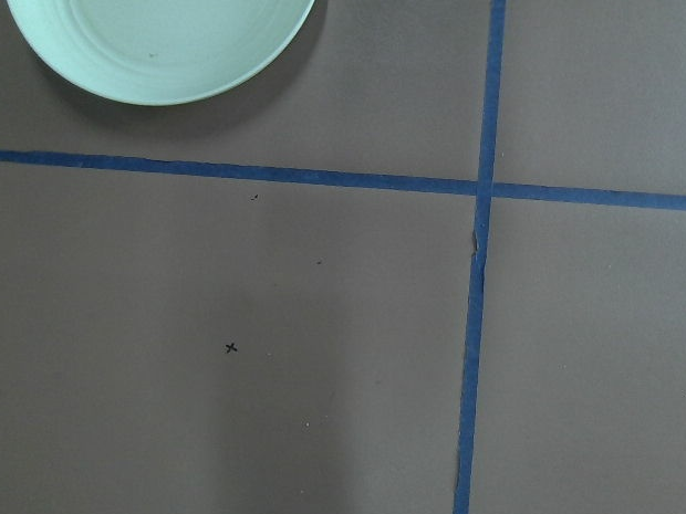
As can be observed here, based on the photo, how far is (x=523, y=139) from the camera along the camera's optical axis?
1.163 ft

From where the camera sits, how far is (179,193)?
14.49 inches

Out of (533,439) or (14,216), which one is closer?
(533,439)

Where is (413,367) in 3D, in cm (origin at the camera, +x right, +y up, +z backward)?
(4.9, -7.7, -35.4)

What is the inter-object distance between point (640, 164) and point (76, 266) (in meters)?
0.403

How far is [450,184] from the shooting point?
356 mm

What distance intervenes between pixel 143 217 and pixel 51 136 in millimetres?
92

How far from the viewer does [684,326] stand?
1.128 ft

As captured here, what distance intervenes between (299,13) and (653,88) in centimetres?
24.8

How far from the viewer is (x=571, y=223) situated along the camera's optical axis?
0.350 meters

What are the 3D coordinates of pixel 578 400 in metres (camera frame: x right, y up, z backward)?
(0.160, -0.098, -0.346)

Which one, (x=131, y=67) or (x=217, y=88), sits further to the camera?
(x=131, y=67)

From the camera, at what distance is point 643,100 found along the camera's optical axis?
1.150 feet

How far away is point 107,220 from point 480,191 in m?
0.267

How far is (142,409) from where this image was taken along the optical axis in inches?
14.36

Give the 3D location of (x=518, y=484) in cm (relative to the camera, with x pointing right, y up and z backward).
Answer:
(11.9, -15.5, -34.7)

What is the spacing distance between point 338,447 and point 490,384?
0.374 feet

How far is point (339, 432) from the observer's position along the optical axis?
1.167ft

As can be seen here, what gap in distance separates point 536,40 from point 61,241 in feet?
1.207

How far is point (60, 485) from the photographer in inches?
14.43
